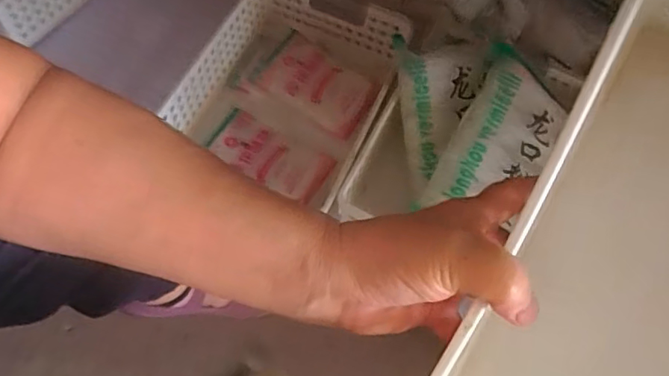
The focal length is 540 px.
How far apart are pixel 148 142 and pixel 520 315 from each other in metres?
0.19

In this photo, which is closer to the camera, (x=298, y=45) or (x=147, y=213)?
(x=147, y=213)

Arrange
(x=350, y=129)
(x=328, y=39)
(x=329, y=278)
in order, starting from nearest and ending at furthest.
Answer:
(x=329, y=278), (x=350, y=129), (x=328, y=39)

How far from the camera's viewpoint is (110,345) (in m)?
0.70

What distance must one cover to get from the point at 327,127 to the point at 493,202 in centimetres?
40.5

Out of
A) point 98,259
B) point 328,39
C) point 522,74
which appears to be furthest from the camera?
point 328,39

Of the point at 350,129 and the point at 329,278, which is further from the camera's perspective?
the point at 350,129

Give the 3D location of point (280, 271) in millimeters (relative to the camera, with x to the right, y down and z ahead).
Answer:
(-25, 39, 252)

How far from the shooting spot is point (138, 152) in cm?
26.1

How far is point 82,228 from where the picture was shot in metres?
0.26

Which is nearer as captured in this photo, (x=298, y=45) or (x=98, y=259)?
(x=98, y=259)

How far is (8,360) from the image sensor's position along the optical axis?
26.85 inches

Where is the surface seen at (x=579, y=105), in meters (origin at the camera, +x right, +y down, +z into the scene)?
(0.104, -0.035, 0.227)

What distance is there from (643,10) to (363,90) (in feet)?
1.33

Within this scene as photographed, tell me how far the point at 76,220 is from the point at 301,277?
114 mm

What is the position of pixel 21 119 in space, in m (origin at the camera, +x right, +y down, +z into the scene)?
(-0.147, -0.032, 0.252)

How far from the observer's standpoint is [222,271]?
260 millimetres

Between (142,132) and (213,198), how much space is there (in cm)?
5.2

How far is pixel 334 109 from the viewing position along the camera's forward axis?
66.3cm

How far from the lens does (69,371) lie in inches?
26.79

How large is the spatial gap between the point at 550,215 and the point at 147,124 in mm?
238

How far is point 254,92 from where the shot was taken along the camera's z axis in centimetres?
67.5

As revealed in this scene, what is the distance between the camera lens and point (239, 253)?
0.26 metres
